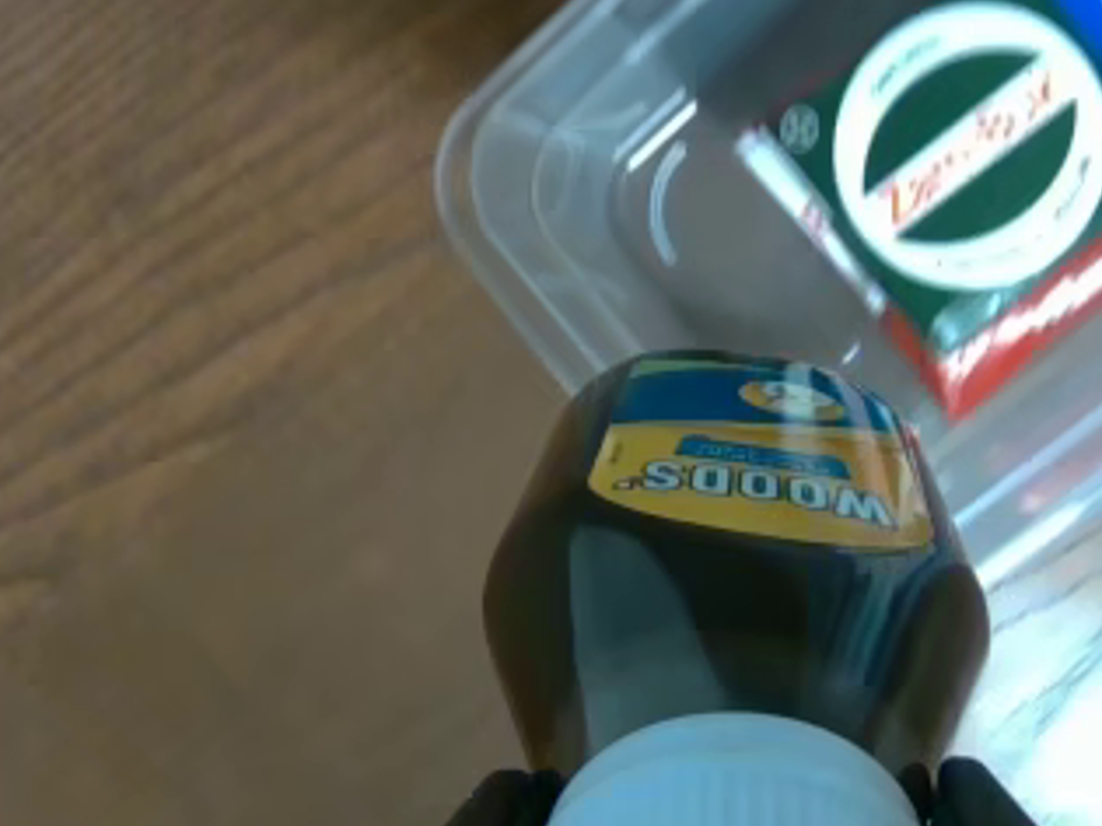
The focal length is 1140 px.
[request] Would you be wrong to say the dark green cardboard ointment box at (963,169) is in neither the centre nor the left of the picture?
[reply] no
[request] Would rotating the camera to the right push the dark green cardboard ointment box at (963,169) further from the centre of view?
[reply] no
